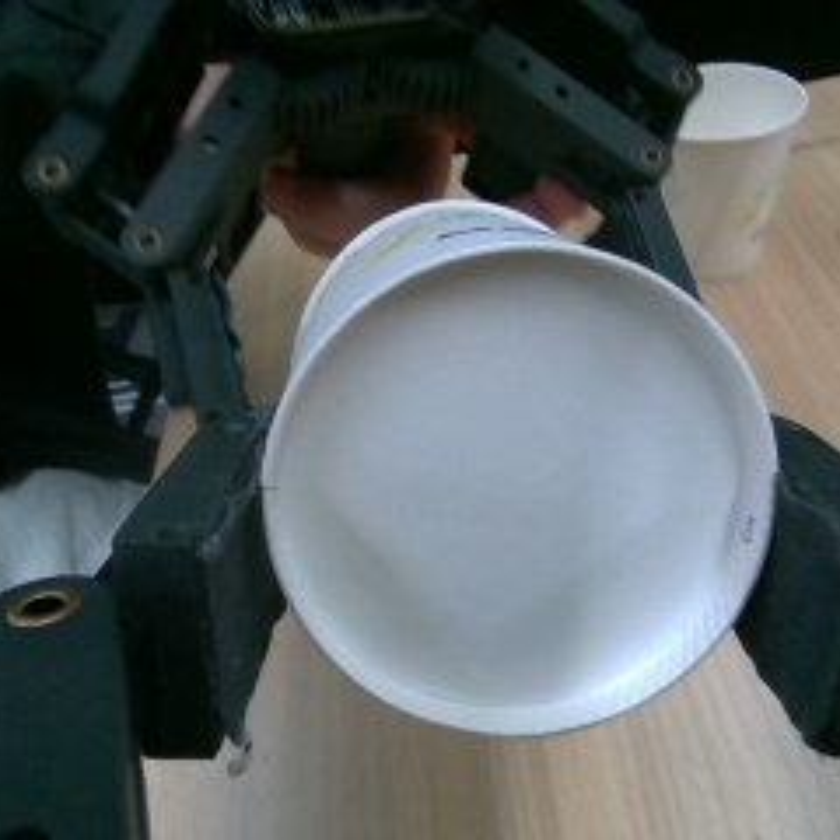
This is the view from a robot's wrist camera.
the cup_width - 5.3 centimetres
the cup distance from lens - 8.1 centimetres
